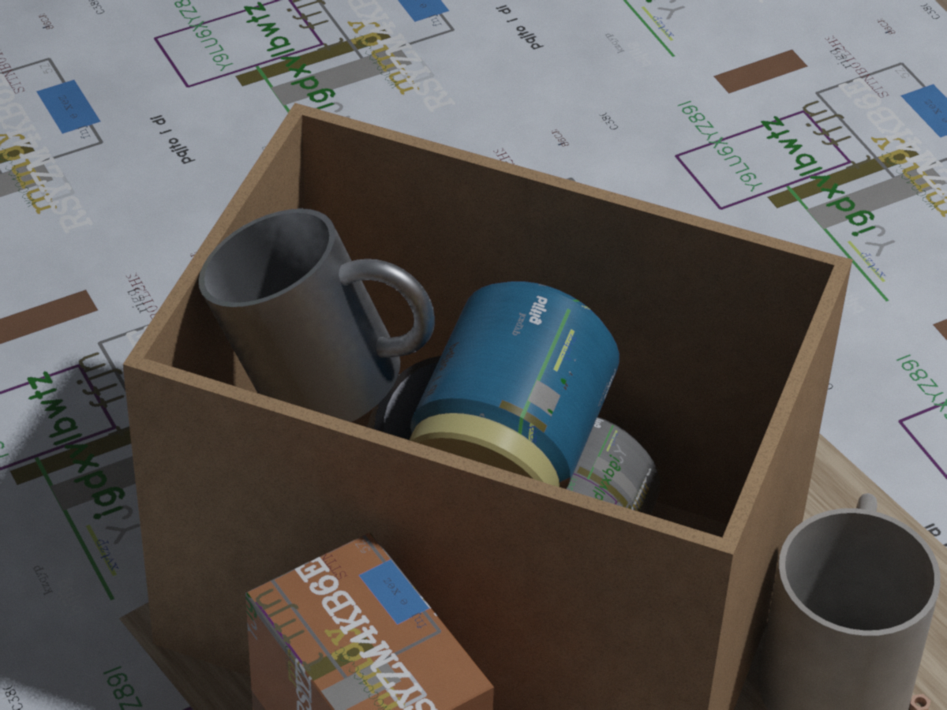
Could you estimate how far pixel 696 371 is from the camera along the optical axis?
135.0cm

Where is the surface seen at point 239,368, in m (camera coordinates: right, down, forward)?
(-0.123, 0.007, 1.346)

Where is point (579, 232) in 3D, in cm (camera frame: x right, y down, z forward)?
(5.4, -6.3, 131.0)

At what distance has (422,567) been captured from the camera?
1227mm

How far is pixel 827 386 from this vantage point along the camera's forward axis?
1.33m

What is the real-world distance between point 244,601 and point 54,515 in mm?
170

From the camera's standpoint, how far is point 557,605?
1.21 m

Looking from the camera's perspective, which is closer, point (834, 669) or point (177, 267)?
point (834, 669)

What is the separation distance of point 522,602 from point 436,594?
0.05 m

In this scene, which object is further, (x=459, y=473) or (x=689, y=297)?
(x=689, y=297)

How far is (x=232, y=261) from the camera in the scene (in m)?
1.26

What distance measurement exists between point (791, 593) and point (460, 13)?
596 millimetres

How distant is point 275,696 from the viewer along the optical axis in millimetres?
1210

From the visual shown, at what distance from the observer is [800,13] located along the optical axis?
1737mm

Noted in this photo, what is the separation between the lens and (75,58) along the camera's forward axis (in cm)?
168.5

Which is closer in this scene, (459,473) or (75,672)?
(459,473)

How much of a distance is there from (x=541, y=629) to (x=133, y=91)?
59.0 centimetres

